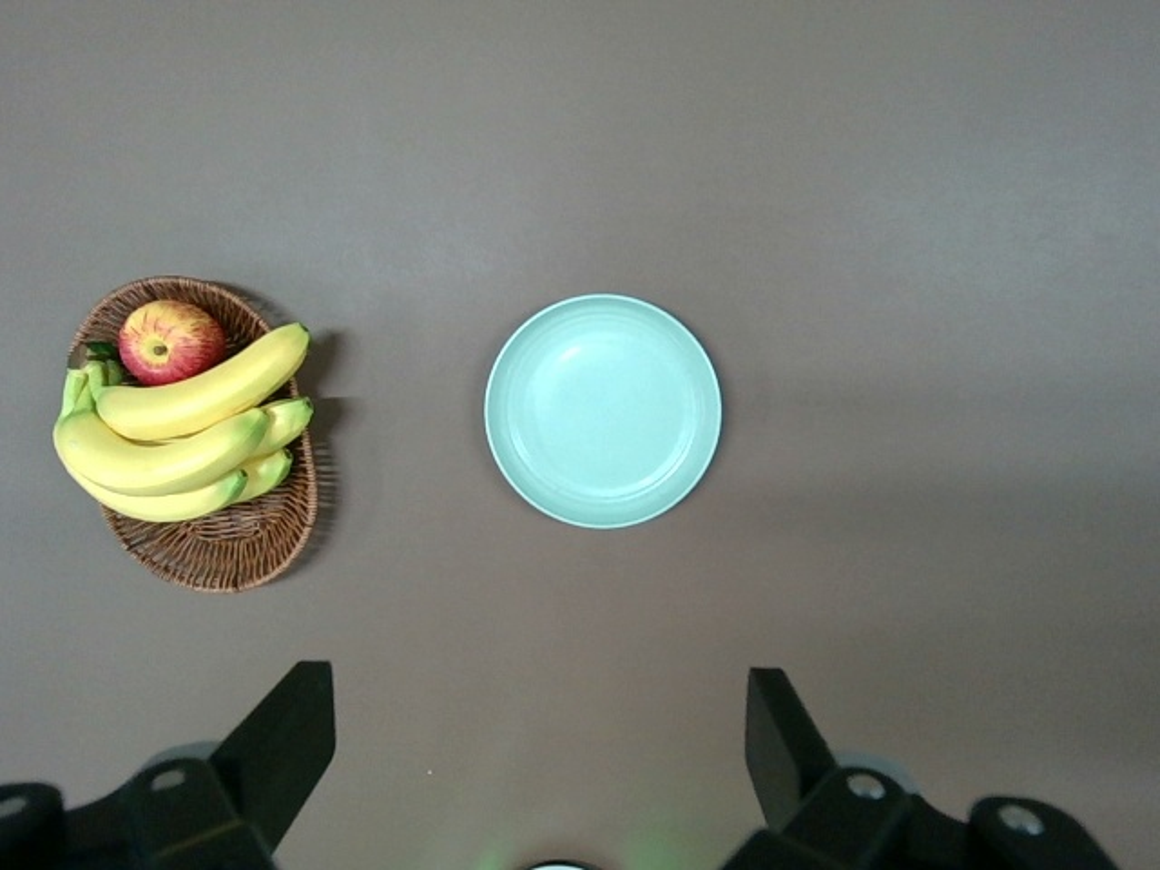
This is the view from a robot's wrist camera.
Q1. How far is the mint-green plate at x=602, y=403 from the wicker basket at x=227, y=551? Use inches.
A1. Approximately 14.6 in.

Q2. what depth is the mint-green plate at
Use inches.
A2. Approximately 24.0 in.

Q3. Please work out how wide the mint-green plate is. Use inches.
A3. Approximately 7.8 in.

